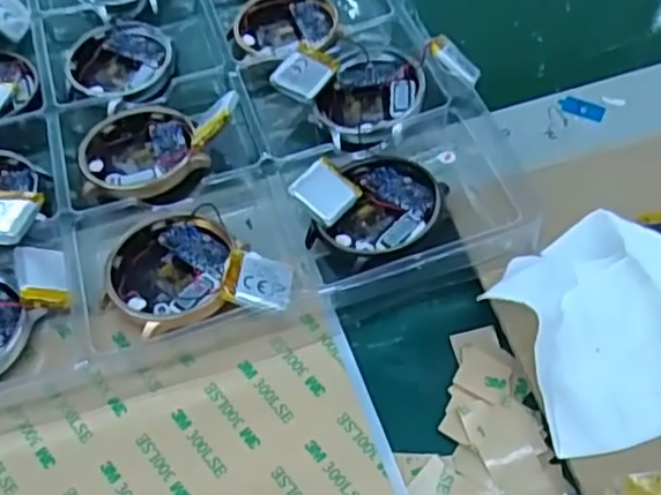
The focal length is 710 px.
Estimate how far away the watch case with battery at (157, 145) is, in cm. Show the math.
Opposite edges: (77, 150), (228, 124)
Actual span ≈ 5.7 cm
Span in the image = √((228 − 77)² + (150 − 124)²) = 153 px
Distance = focal length × actual span ÷ span in the image = 710 × 5.7 ÷ 153 = 26.5 cm
